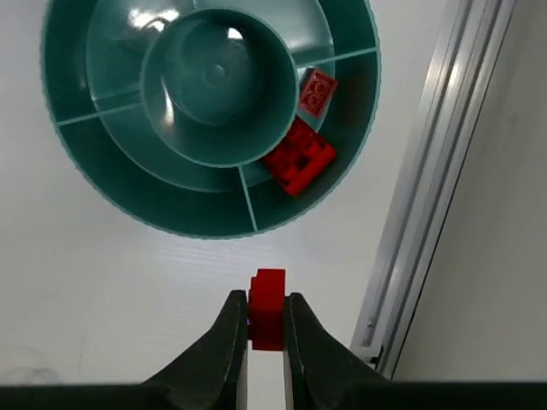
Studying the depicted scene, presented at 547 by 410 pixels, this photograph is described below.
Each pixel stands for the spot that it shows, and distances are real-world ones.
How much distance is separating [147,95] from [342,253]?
20.8 cm

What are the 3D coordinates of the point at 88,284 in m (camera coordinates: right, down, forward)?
(-0.133, 0.058, 0.330)

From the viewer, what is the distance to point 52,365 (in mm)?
348

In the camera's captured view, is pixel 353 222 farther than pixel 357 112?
Yes

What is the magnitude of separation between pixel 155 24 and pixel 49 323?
0.23 m

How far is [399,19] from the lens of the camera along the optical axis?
11.82 inches

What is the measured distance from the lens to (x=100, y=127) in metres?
0.25

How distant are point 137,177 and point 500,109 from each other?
0.26 meters

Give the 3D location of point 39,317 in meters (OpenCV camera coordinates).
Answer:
(-0.171, 0.083, 0.333)

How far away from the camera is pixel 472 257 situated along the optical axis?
0.35 m

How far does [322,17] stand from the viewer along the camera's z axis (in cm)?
26.5

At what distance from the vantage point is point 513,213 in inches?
12.38

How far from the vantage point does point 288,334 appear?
0.360ft

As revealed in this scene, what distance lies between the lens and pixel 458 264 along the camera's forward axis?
372 mm

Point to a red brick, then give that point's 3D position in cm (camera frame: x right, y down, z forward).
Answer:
[267, 287], at (-0.2, 2.5, 14.0)

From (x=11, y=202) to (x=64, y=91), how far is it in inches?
4.96

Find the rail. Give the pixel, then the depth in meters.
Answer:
(444, 167), 0.371 meters

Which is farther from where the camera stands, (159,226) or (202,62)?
(202,62)

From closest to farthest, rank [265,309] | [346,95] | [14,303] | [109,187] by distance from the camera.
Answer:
1. [265,309]
2. [109,187]
3. [346,95]
4. [14,303]
